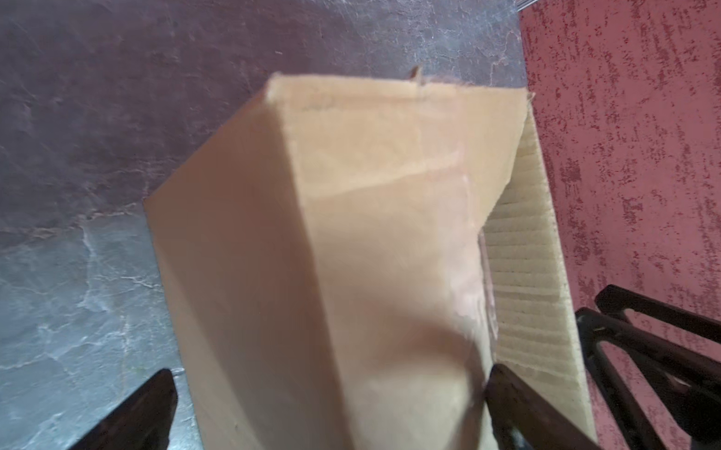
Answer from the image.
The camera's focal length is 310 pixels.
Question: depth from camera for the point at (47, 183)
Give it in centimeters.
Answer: About 14cm.

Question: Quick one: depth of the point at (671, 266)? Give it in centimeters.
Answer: Roughly 54cm from the viewpoint.

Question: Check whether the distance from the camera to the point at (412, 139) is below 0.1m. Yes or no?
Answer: yes

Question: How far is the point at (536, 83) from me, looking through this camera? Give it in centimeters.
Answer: Somewhere near 64cm.

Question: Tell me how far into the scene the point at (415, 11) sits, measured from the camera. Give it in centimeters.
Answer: Close to 37cm.

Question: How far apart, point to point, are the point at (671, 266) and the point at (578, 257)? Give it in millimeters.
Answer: Around 118mm.

